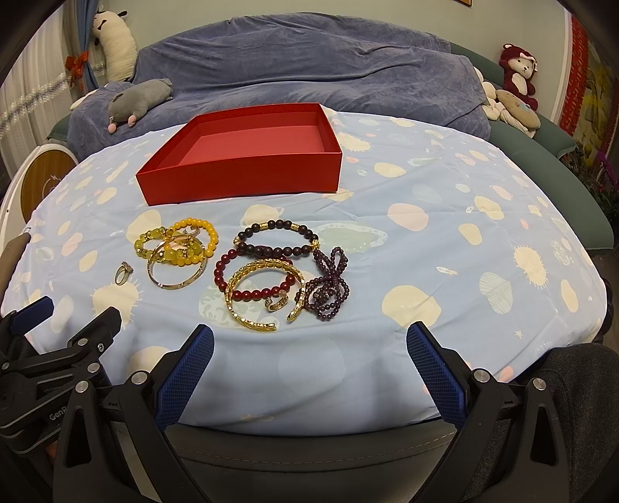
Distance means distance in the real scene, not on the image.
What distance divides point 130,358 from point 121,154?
527 mm

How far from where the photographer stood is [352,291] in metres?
0.182

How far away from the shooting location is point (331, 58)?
0.962 meters

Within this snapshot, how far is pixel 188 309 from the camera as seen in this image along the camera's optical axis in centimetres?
16.8

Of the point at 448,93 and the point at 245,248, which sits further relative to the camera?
the point at 448,93

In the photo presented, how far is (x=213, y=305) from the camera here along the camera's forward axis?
171 mm

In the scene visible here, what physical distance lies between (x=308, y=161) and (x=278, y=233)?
8.2cm

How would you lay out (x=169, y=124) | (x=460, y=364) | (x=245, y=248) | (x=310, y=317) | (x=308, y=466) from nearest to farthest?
(x=460, y=364) → (x=308, y=466) → (x=310, y=317) → (x=245, y=248) → (x=169, y=124)

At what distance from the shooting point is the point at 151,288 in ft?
0.584

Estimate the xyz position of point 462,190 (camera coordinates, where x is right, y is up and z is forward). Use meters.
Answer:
(0.220, 0.101, 0.287)

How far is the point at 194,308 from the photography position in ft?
0.555

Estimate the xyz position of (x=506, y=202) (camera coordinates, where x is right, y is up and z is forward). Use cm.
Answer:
(31.7, 9.4, 28.4)

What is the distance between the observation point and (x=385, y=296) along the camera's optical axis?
0.584 feet

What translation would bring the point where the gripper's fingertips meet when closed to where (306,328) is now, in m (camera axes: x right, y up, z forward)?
(-0.004, -0.010, 0.031)

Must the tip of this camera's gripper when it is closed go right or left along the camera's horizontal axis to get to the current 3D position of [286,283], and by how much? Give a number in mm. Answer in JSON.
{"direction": "left", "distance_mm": 20}

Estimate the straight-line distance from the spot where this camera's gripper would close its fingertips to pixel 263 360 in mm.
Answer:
46

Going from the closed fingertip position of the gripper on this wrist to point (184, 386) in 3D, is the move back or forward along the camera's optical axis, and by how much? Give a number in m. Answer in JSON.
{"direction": "back", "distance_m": 0.054}

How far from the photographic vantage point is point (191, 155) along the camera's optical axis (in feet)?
1.117

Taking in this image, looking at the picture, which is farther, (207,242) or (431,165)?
(431,165)

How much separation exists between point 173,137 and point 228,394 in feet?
1.174

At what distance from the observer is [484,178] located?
325 mm

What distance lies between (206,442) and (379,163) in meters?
0.370

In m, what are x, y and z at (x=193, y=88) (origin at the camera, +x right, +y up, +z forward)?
(-0.695, 1.022, 1.022)

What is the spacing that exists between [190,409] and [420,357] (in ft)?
0.461

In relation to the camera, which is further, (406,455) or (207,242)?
(207,242)

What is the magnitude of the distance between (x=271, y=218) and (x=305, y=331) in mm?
121

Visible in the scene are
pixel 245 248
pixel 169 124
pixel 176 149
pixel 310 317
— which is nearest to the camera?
pixel 310 317
